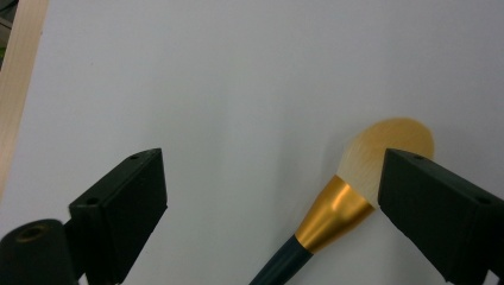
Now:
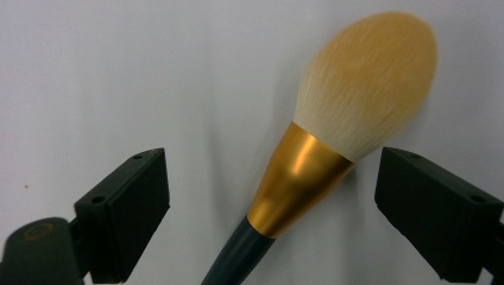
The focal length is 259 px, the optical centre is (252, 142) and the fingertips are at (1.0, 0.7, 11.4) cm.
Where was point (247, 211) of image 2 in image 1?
[295, 232]
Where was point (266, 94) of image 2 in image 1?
[318, 153]
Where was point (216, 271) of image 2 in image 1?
[265, 273]
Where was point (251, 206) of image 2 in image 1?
[298, 228]
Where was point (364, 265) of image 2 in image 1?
out of view
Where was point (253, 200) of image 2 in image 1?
[300, 224]
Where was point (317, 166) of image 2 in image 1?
[350, 206]
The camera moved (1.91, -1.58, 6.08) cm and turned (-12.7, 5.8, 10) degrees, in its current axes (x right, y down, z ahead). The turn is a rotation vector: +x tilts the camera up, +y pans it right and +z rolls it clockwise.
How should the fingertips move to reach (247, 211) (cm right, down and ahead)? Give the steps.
Match in image 1: (295, 232)
Lens distortion: small
Without the rotation = (295, 232) rotated by (12.7, -5.8, -10) degrees = (276, 165)
Disparity in y = 165 − 211 = -46 px
Pixels from centre = 165 − 142 = 23 px
Depth = (focal length × move down − pixels from centre × move ahead) / disparity = (259 × (-1.58) − 23 × 6.08) / (-46) = (-409.22 − 139.84) / (-46) = -549.06 / (-46) = 11.9 cm
Right of the camera = (x − centre x) × depth / focal length = (247 − 252) × 11.9 / 259 = -0.2 cm
Down from the camera = (y − centre y) × depth / focal length = (211 − 142) × 11.9 / 259 = 3.2 cm
Offset = (right, down, depth) − fingertips = (-0.2, 3.2, 11.9) − (1.0, 0.7, 11.4) = (-1.2, 2.5, 0.5) cm
Would closing now pinch that exact spot? no
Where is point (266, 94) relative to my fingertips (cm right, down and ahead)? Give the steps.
Match in image 1: (318, 153)
Lens distortion: small
Without the rotation = (318, 153) rotated by (12.7, -5.8, -10) degrees = (288, 86)
Disparity in x = 288 − 266 = 22 px
Pixels from centre = 288 − 252 = 36 px
Depth = (focal length × move right − pixels from centre × move ahead) / disparity = (259 × 1.91 − 36 × 6.08) / 22 = (494.69 − 218.88) / 22 = 275.81 / 22 = 12.5 cm
Right of the camera = (x − centre x) × depth / focal length = (266 − 252) × 12.5 / 259 = 0.7 cm
Down from the camera = (y − centre y) × depth / focal length = (94 − 142) × 12.5 / 259 = -2.3 cm
Offset = (right, down, depth) − fingertips = (0.7, -2.3, 12.5) − (1.0, 0.7, 11.4) = (-0.3, -3.0, 1.1) cm
Would closing now pinch that exact spot? no
